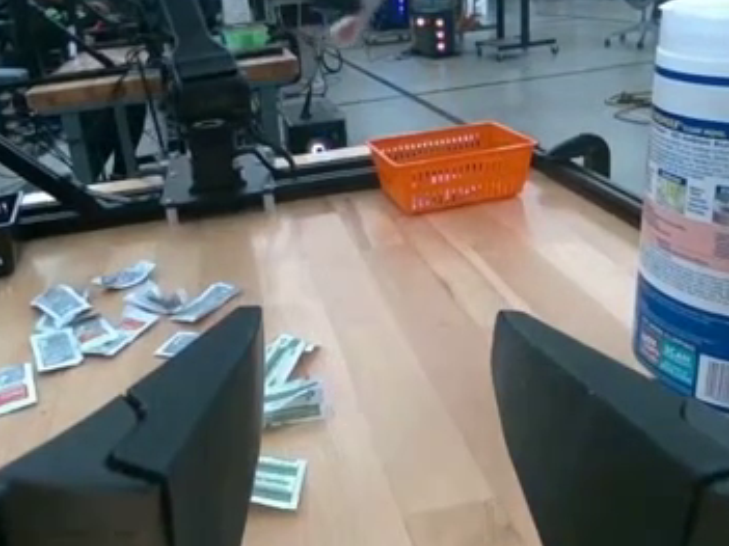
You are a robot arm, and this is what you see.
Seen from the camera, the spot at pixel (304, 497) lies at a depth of 340 mm.
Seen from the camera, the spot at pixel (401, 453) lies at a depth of 366 mm.
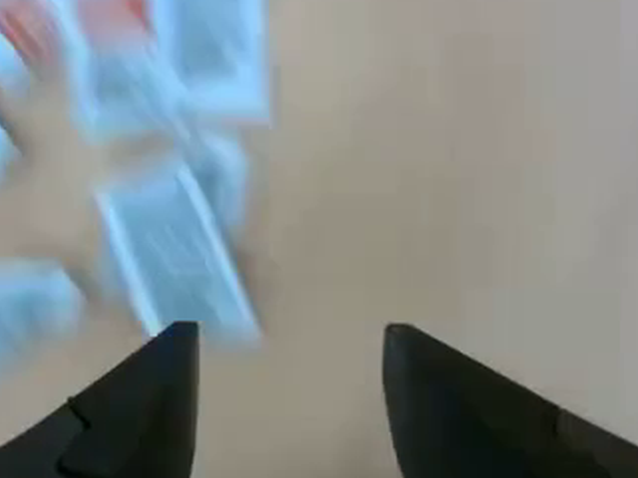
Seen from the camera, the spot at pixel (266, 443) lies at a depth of 211 mm.
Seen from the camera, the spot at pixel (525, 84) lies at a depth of 200 mm.
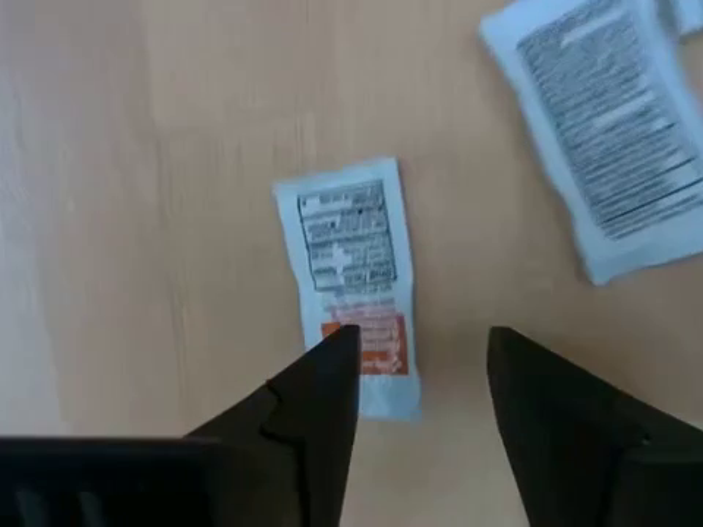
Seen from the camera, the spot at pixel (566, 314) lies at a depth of 110 mm.
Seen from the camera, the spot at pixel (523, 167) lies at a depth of 108 mm.
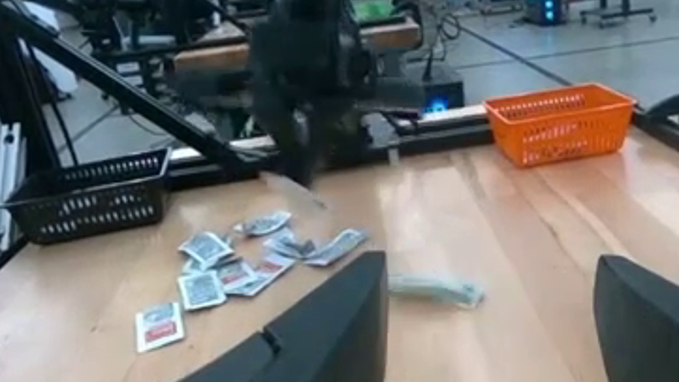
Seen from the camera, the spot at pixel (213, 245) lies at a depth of 600 mm.
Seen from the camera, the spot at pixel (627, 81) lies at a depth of 2945 mm.
